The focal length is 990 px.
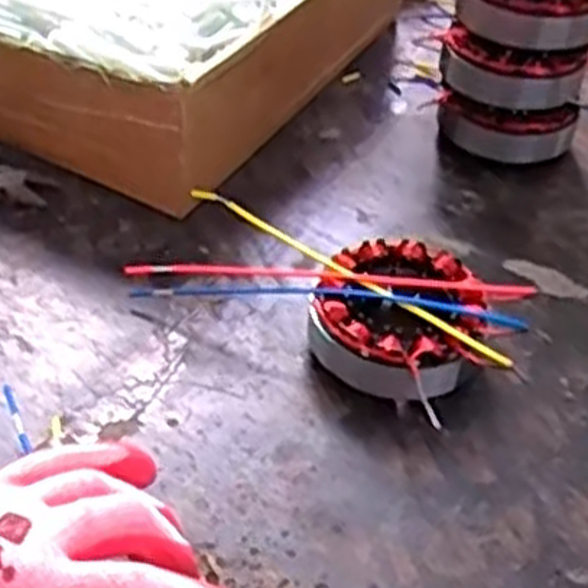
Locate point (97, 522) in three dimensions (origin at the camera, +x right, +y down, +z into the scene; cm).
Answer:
(-6.8, 7.9, 34.1)

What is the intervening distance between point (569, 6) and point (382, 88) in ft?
0.550

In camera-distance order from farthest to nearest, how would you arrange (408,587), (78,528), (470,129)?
(470,129), (408,587), (78,528)

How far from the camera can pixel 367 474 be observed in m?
0.459

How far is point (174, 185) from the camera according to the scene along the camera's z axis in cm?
58.2

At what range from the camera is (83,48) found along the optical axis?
533 mm

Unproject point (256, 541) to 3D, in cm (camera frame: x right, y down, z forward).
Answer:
(-1.6, 10.6, 42.8)

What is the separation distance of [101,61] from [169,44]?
5.1 cm

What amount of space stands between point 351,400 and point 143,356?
10.7 cm

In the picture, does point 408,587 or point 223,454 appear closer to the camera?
point 408,587

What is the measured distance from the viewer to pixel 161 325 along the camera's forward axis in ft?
1.691

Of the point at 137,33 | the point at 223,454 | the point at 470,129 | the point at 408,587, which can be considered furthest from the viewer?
the point at 470,129

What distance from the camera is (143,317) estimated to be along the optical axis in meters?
0.520

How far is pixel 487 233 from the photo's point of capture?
0.594 metres

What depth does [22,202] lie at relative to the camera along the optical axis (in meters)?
0.579

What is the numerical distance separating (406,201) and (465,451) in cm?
19.4

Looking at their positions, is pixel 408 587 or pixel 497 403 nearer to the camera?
pixel 408 587

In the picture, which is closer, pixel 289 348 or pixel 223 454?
pixel 223 454

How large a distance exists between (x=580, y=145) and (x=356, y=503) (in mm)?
323

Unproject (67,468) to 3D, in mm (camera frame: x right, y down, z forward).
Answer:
(-84, 65, 365)

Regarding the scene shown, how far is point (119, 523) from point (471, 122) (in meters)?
0.381

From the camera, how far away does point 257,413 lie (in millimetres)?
480

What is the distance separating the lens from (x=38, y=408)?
18.53 inches
